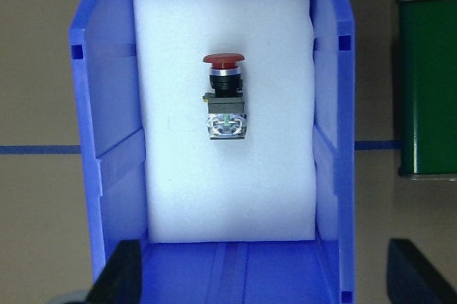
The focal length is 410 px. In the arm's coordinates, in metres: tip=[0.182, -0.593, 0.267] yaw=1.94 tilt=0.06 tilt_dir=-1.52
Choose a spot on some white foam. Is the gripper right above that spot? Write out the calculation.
White foam: at (215, 190)
Going straight down, the gripper lands at: (265, 136)
Offset right in the image: about -0.051 m
Offset up in the image: about -0.054 m
Image right, in the arm's axes = (cos(yaw), sin(yaw)) = (cos(1.94), sin(1.94)) = (-0.361, 0.933)
Image up, in the arm's axes = (-sin(yaw), cos(yaw)) = (-0.933, -0.361)
Move = offset right * image right + offset up * image up = -0.051 * (-0.361, 0.933) + (-0.054) * (-0.933, -0.361) = (0.069, -0.028) m
New position = tip + move = (0.182, -0.593) + (0.069, -0.028) = (0.251, -0.621) m
Distance to move = sqrt(0.069^2 + (-0.028)^2) = 0.074 m
Lined up (within 0.02 m)? 0.074 >= 0.02, so no
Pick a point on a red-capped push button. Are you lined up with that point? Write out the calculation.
Red-capped push button: at (221, 61)
Going straight down, the gripper lands at: (265, 136)
Offset right in the image: about -0.038 m
Offset up in the image: about 0.075 m
Image right, in the arm's axes = (cos(yaw), sin(yaw)) = (cos(1.94), sin(1.94)) = (-0.361, 0.933)
Image up, in the arm's axes = (-sin(yaw), cos(yaw)) = (-0.933, -0.361)
Move = offset right * image right + offset up * image up = -0.038 * (-0.361, 0.933) + 0.075 * (-0.933, -0.361) = (-0.056, -0.063) m
New position = tip + move = (0.182, -0.593) + (-0.056, -0.063) = (0.126, -0.656) m
Distance to move = sqrt((-0.056)^2 + (-0.063)^2) = 0.084 m
Lined up (within 0.02 m)? 0.084 >= 0.02, so no
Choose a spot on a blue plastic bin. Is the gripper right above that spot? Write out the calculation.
Blue plastic bin: at (248, 275)
Going straight down, the gripper lands at: (265, 136)
Offset right in the image: about -0.017 m
Offset up in the image: about -0.118 m
Image right, in the arm's axes = (cos(yaw), sin(yaw)) = (cos(1.94), sin(1.94)) = (-0.361, 0.933)
Image up, in the arm's axes = (-sin(yaw), cos(yaw)) = (-0.933, -0.361)
Move = offset right * image right + offset up * image up = -0.017 * (-0.361, 0.933) + (-0.118) * (-0.933, -0.361) = (0.116, 0.027) m
New position = tip + move = (0.182, -0.593) + (0.116, 0.027) = (0.298, -0.566) m
Distance to move = sqrt(0.116^2 + 0.027^2) = 0.119 m
Lined up (within 0.02 m)? 0.119 >= 0.02, so no
